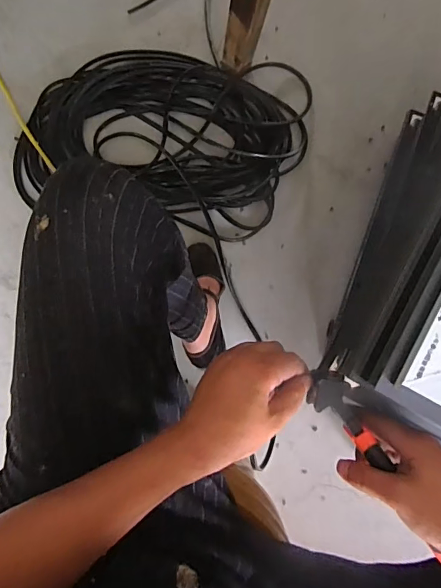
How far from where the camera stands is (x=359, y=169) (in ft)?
2.93

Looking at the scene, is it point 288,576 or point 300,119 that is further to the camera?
point 300,119

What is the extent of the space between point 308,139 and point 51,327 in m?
0.70

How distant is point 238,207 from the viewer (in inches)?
34.63

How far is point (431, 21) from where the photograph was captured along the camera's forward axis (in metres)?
0.88

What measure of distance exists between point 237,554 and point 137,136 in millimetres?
723

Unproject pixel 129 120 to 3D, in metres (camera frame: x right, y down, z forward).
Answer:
(-0.188, -0.366, 0.853)

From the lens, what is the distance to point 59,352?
369 mm

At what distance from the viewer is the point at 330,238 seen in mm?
907

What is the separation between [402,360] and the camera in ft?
1.20

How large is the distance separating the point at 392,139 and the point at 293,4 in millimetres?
359

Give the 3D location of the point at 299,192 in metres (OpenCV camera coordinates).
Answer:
(0.164, -0.220, 0.889)

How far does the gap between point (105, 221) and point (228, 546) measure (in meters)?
0.32

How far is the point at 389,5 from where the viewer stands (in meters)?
0.88

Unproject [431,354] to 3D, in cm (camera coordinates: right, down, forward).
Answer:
(16.7, 4.3, 36.1)

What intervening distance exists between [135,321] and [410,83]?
84.0 cm

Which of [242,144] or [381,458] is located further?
[242,144]

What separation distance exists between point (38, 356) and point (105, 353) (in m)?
0.06

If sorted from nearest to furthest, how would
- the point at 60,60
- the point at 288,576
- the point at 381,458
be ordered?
1. the point at 381,458
2. the point at 288,576
3. the point at 60,60

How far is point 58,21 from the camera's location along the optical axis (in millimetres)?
822

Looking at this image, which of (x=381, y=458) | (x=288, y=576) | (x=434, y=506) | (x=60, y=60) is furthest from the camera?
(x=60, y=60)

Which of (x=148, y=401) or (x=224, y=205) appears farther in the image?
(x=224, y=205)

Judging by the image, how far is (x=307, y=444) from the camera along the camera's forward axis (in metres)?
0.93
